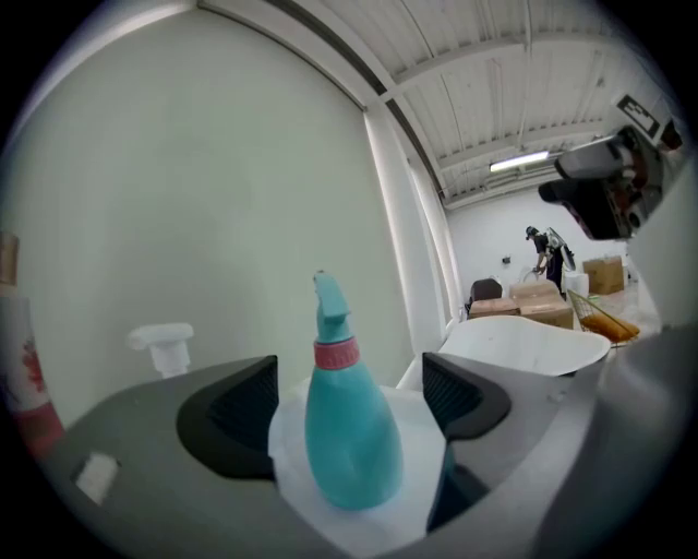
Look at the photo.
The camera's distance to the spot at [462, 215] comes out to 3219 mm.
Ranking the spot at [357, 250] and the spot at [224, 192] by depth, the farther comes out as the spot at [357, 250].
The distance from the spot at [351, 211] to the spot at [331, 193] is 124 mm.
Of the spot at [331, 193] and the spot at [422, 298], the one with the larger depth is the spot at [422, 298].
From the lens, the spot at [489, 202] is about 2812 mm away.
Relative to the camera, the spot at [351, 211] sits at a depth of 661 mm.
